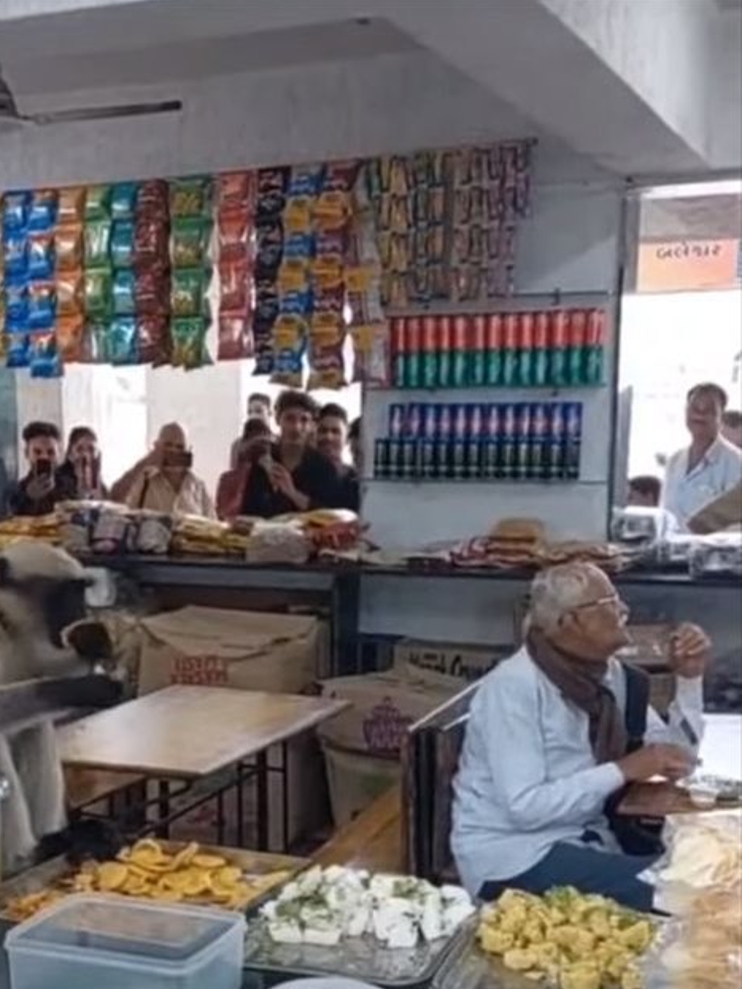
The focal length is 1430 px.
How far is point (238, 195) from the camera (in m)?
5.812
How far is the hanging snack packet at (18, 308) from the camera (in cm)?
614.1
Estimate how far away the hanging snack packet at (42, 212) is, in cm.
609.0
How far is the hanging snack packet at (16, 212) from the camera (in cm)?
613.3
